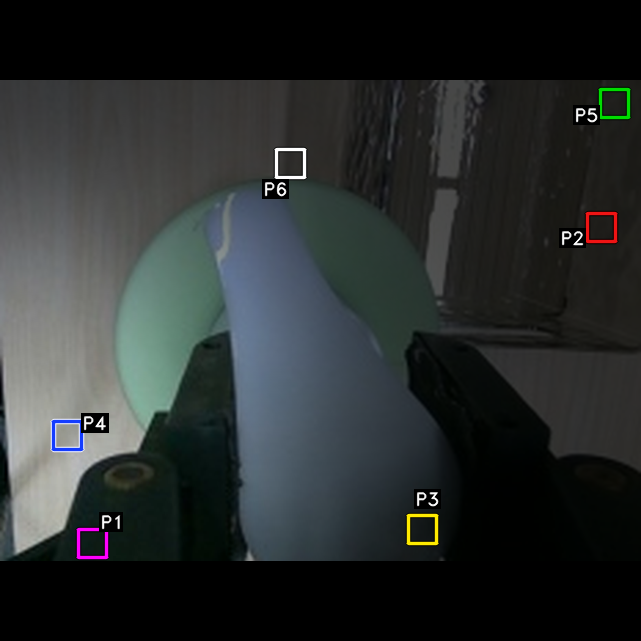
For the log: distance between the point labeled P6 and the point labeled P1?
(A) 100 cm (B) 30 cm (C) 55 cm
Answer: (B) 30 cm
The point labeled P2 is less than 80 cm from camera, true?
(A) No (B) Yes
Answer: (B) Yes
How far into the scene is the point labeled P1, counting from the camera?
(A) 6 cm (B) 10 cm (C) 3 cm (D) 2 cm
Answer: (A) 6 cm
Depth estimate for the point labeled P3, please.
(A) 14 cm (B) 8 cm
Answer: (B) 8 cm
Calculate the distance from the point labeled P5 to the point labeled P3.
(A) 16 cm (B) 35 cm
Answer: (B) 35 cm
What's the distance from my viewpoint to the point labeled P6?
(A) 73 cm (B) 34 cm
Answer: (B) 34 cm
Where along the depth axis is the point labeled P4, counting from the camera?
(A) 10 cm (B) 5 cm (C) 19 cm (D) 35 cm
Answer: (D) 35 cm
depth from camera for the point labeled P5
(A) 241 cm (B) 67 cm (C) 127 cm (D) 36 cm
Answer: (D) 36 cm
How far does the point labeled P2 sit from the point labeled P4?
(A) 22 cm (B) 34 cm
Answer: (B) 34 cm
